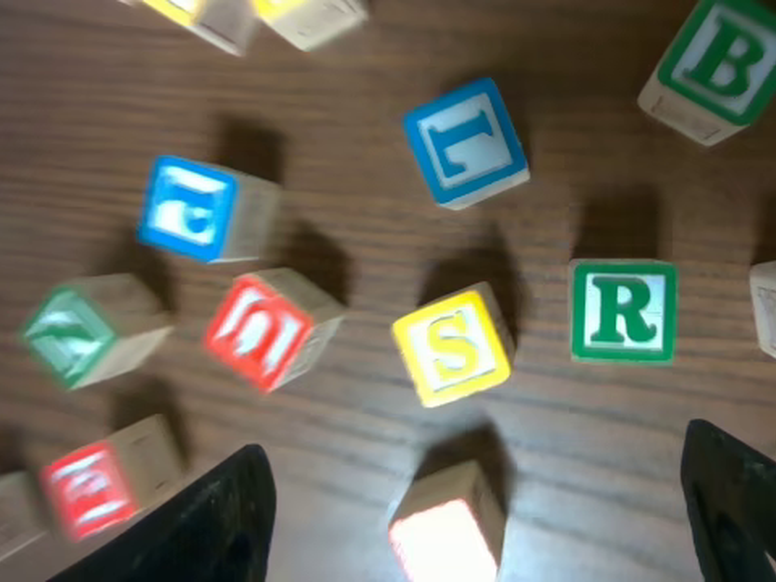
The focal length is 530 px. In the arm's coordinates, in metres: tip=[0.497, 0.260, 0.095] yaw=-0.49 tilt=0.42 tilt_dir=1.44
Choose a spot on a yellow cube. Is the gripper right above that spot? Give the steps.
Yellow cube: at (453, 338)
Where the gripper would land: (495, 393)
Offset right in the image ≈ -0.013 m
Offset up in the image ≈ 0.017 m
Image right, in the arm's axes = (cos(yaw), sin(yaw)) = (cos(-0.49), sin(-0.49)) = (0.882, -0.471)
Image up, in the arm's axes = (-sin(yaw), cos(yaw)) = (0.471, 0.882)
Move = offset right · image right + offset up · image up = -0.013 · (0.882, -0.471) + 0.017 · (0.471, 0.882) = (-0.003, 0.021) m
Goal = tip + move = (0.497, 0.260) + (-0.003, 0.021) = (0.494, 0.281) m
Length of the move = √((-0.003)² + 0.021²) = 0.021 m
Lined up (within 0.02 m)? 0.021 ≥ 0.02, so no
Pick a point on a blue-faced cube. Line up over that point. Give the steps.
Blue-faced cube: at (209, 212)
Where the gripper would land: (495, 393)
Offset right in the image ≈ -0.096 m
Offset up in the image ≈ 0.057 m
Image right, in the arm's axes = (cos(yaw), sin(yaw)) = (cos(-0.49), sin(-0.49)) = (0.882, -0.471)
Image up, in the arm's axes = (-sin(yaw), cos(yaw)) = (0.471, 0.882)
Move = offset right · image right + offset up · image up = -0.096 · (0.882, -0.471) + 0.057 · (0.471, 0.882) = (-0.058, 0.095) m
Goal = tip + move = (0.497, 0.260) + (-0.058, 0.095) = (0.439, 0.355) m
Length of the move = √((-0.058)² + 0.095²) = 0.111 m
Already lined up (within 0.02 m)? 0.111 ≥ 0.02, so no
